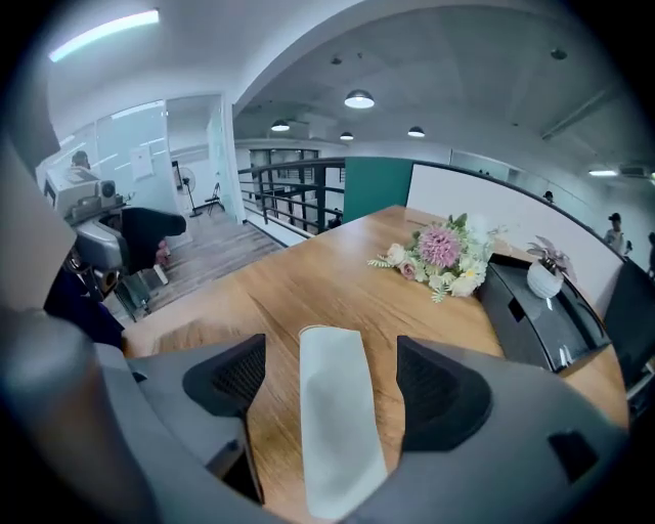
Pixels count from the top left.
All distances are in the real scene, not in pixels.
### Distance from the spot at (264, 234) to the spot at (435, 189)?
2.16 metres

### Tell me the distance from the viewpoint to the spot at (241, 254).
1.75 metres

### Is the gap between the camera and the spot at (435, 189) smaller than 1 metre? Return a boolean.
true

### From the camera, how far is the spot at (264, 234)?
2.18 metres

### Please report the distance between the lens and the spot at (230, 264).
1.58 metres

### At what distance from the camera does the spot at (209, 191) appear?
3.50 metres

